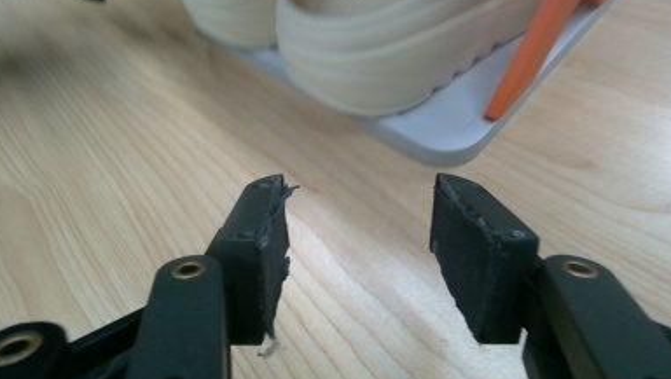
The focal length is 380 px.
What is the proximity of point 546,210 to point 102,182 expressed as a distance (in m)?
0.23

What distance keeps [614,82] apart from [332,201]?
0.16m

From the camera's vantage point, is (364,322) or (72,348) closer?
(72,348)

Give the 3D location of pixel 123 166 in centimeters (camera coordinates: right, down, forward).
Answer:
(-12.5, -1.3, 22.0)

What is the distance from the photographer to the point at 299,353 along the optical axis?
0.490ft

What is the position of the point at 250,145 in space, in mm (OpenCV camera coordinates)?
(-48, -25, 214)

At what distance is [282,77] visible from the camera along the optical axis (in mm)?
237

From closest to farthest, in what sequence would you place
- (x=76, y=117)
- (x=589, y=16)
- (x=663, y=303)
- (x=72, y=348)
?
(x=72, y=348), (x=663, y=303), (x=589, y=16), (x=76, y=117)

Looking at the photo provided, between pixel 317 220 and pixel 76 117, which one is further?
pixel 76 117

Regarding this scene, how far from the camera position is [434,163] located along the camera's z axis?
0.609 ft

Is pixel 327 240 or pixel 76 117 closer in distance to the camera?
pixel 327 240

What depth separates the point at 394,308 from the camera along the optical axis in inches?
6.04

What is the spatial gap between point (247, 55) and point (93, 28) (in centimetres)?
16.9

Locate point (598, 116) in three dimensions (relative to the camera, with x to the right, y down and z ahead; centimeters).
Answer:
(13.1, -3.7, 18.9)

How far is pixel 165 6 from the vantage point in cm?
31.7

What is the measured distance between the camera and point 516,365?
13.6 centimetres

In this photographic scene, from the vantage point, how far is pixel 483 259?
76 millimetres

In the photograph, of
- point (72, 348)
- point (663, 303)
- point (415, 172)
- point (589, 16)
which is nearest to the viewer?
point (72, 348)

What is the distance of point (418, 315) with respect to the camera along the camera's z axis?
15.1 cm

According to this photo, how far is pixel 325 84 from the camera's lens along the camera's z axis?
0.18 m

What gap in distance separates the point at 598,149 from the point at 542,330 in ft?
0.48

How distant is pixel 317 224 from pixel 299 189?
0.075 feet
